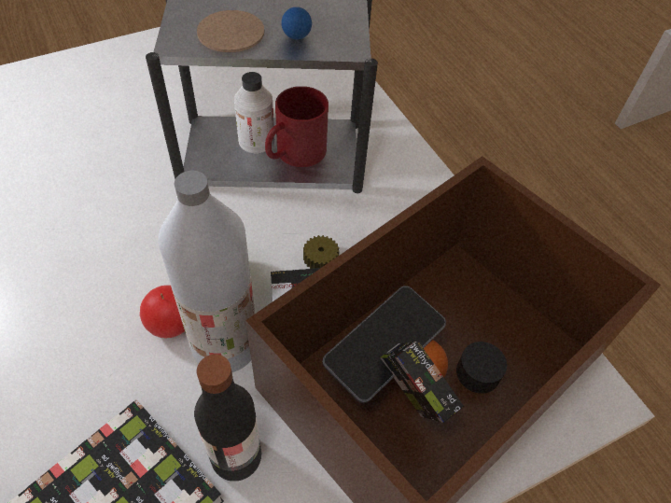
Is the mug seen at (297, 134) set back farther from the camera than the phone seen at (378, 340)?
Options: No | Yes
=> Yes
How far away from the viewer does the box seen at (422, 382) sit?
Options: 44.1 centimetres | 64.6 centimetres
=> 64.6 centimetres
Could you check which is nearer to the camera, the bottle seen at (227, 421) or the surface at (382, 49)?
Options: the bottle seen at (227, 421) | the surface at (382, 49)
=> the bottle seen at (227, 421)
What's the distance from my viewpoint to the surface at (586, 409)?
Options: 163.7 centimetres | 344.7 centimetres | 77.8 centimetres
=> 77.8 centimetres
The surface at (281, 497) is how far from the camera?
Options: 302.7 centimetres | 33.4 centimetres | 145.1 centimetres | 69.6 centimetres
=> 69.6 centimetres
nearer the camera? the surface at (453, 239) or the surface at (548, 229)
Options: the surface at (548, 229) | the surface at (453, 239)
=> the surface at (548, 229)
